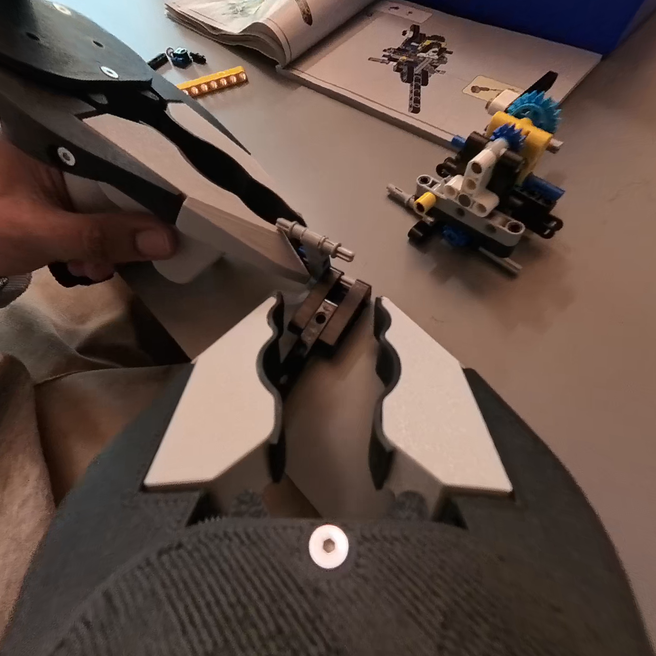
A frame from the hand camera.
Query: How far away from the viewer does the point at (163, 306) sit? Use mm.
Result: approx. 180 millimeters
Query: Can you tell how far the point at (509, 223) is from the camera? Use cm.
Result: approx. 14 centimeters
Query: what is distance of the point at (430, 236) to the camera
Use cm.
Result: approx. 18 centimeters
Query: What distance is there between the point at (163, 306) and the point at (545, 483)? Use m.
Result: approx. 0.18 meters
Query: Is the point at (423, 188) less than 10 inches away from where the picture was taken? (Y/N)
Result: Y
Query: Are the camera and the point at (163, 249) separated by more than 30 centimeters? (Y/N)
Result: N
